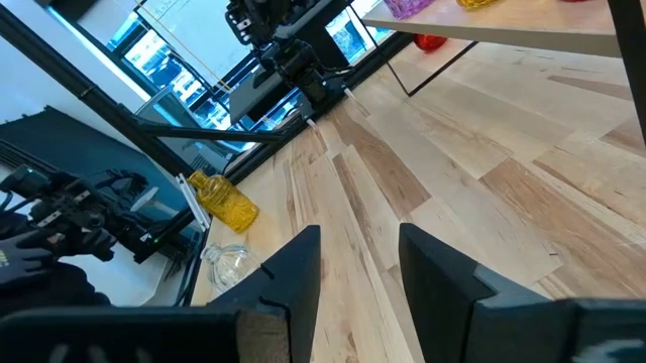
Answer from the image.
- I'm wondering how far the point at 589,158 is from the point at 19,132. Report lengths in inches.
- It comes to 142.8 in.
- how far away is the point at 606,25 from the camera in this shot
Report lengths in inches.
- Estimated at 5.4 in.
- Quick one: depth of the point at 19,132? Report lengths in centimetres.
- The depth is 262.7 cm.
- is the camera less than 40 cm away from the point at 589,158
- yes
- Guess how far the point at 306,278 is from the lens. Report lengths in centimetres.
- Depth: 7.3 cm.
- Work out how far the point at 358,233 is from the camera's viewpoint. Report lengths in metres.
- I'd estimate 0.385 m.
